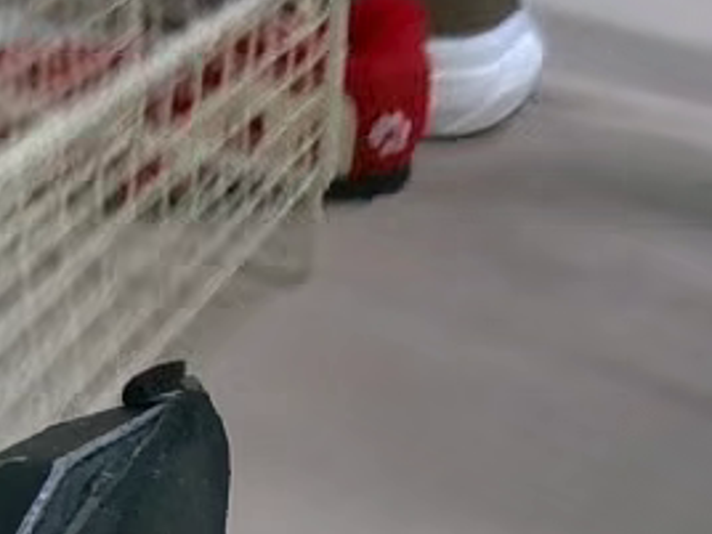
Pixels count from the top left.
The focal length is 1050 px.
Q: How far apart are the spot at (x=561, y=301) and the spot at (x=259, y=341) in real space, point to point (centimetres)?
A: They're about 10.3 cm apart.
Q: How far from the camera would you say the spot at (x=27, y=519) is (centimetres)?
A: Roughly 6.9 cm from the viewpoint.
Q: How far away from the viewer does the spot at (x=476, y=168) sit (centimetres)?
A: Roughly 42.2 cm from the viewpoint.
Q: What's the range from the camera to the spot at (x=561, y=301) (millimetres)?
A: About 348 mm.
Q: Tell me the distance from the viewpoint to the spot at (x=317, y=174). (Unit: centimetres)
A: Roughly 36.4 cm from the viewpoint.
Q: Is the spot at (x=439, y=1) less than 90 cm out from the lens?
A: Yes
